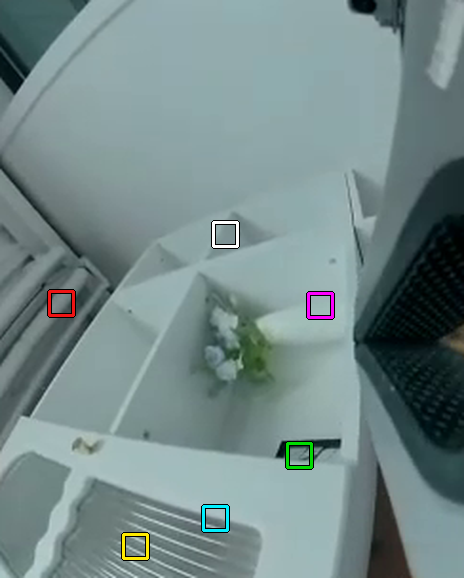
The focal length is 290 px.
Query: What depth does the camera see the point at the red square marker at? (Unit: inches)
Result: approximately 46.8 inches
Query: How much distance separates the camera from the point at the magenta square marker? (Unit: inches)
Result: approximately 20.0 inches
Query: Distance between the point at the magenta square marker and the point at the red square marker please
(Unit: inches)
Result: approximately 45.4 inches
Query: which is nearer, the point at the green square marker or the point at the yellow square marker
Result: the point at the yellow square marker
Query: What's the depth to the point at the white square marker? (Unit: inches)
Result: approximately 29.7 inches
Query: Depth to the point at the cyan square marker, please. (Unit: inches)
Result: approximately 7.6 inches
